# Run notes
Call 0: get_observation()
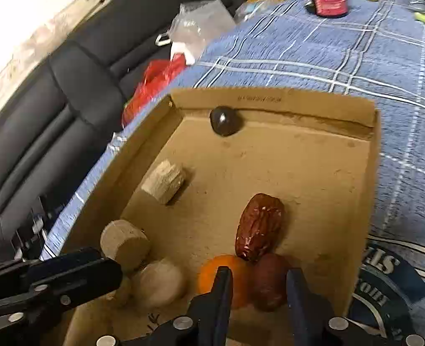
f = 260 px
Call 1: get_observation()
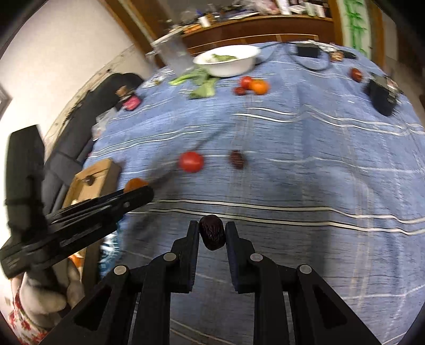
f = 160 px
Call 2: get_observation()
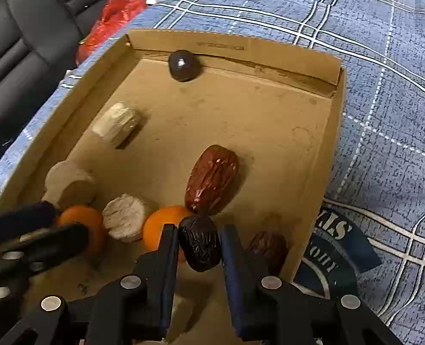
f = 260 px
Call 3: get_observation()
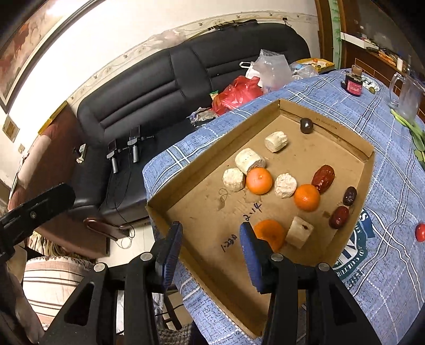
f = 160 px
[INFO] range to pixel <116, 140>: 0.93 meters
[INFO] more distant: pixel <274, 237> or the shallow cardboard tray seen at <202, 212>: the shallow cardboard tray seen at <202, 212>
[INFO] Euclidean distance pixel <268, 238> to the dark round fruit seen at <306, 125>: 0.21 meters
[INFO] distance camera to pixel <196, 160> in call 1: 0.21 meters
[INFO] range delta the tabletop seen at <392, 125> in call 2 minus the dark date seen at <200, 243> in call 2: 0.06 meters
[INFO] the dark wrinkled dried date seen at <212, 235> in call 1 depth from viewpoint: 0.11 meters
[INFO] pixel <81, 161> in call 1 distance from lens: 0.91 meters
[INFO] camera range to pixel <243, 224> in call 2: 0.16 meters
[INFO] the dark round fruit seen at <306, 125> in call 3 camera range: 0.23 meters
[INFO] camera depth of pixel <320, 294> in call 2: 0.13 meters
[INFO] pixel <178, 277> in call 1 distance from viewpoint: 0.07 meters
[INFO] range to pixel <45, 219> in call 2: 0.15 meters
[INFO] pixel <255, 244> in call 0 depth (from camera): 0.15 meters
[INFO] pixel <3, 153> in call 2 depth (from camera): 0.71 meters
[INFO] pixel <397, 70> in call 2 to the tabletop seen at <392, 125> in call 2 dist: 0.06 meters
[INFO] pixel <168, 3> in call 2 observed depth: 0.28 meters
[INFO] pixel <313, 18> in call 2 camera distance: 0.23 meters
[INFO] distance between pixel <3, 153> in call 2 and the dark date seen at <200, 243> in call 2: 0.95 meters
